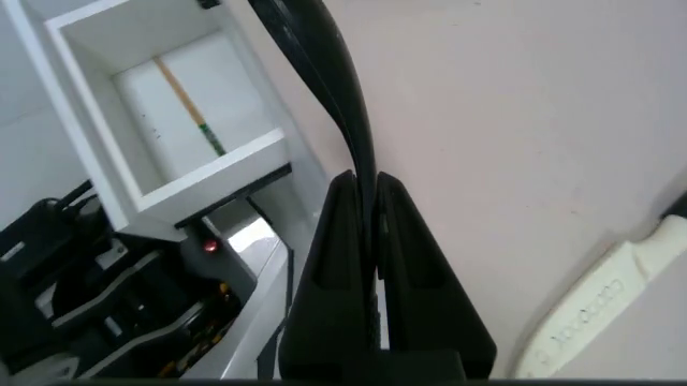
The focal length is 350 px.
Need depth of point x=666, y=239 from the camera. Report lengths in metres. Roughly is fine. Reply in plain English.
The image puts point x=666, y=239 at a depth of 0.22 m.
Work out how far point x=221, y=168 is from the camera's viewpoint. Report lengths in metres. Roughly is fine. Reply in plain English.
Relative to the camera, point x=221, y=168 sits at a depth of 0.49 m.
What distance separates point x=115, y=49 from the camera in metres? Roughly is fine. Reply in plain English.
In camera coordinates, point x=115, y=49 has a depth of 0.60 m.
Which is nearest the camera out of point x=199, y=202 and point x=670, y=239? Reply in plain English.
Out of point x=199, y=202 and point x=670, y=239, closest to the camera is point x=670, y=239.
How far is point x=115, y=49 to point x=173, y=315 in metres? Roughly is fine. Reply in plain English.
The actual distance between point x=115, y=49 and point x=173, y=315 is close to 0.54 m.
